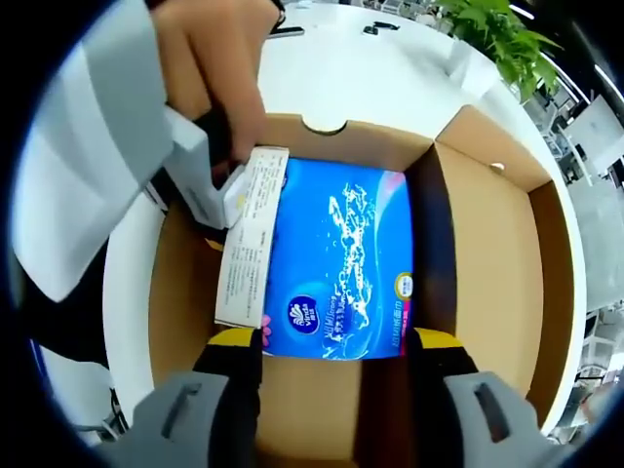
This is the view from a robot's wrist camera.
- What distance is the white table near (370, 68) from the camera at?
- 29.5 cm
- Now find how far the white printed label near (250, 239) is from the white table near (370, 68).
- 40.1 cm
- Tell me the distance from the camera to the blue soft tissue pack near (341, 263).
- 11.9 cm
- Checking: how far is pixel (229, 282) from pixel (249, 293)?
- 1.3 cm
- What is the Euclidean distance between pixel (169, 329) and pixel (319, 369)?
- 12.4 cm
